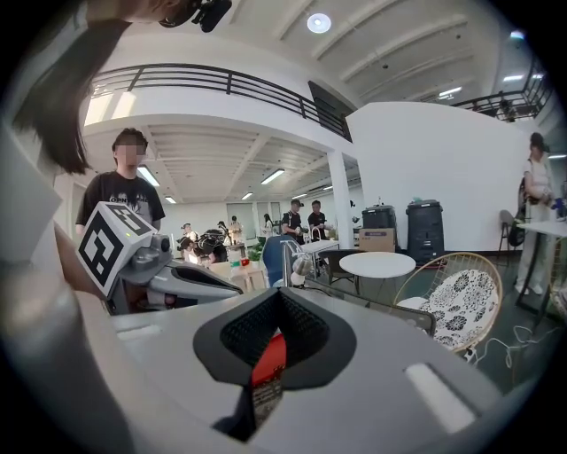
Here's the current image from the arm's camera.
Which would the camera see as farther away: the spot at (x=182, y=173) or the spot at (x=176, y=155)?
The spot at (x=182, y=173)
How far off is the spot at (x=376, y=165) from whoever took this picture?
2.51 metres
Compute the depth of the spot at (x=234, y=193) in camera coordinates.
4.89 metres
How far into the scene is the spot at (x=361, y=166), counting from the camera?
2.82 metres
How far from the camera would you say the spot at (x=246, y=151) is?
2.65 metres
